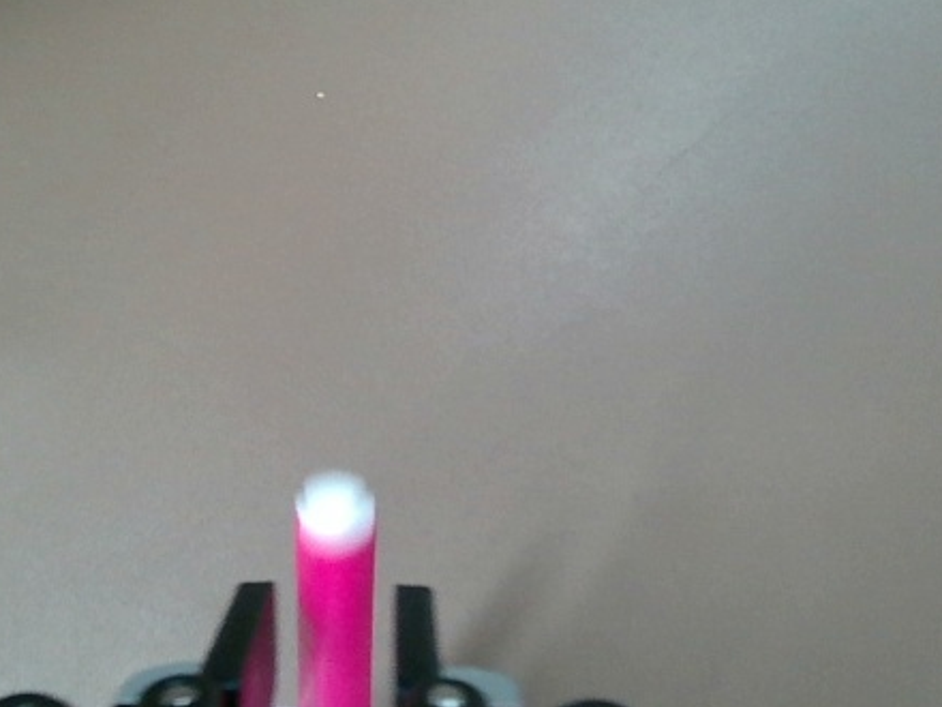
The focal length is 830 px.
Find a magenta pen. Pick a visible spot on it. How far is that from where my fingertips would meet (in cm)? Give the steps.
Where the fingertips would meet: at (338, 635), depth ≈ 16.4 cm
Magenta pen: at (335, 675), depth ≈ 14.5 cm
Ahead = object depth - fingertip depth = 14.5 - 16.4 = -1.9 cm
Right of the fingertips ≈ 0.1 cm
Down from the fingertips ≈ 0.0 cm
Total distance = sqrt(ahead^2 + right^2 + down^2) = sqrt((-1.9)^2 + 0.1^2 + 0.0^2) = 1.9 cm
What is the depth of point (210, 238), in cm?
36.7
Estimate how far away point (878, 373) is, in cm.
34.0
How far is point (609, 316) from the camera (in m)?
0.351
